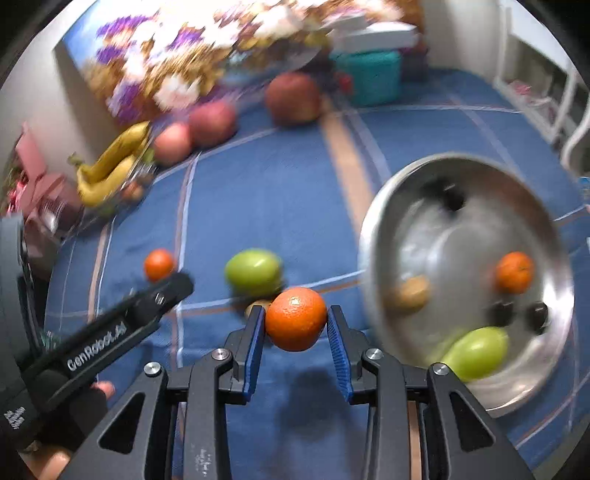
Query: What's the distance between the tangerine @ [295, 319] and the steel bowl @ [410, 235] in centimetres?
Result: 13.3 cm.
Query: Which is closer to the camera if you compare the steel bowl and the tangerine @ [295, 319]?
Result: The tangerine.
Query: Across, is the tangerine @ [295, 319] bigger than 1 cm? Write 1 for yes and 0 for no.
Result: 1
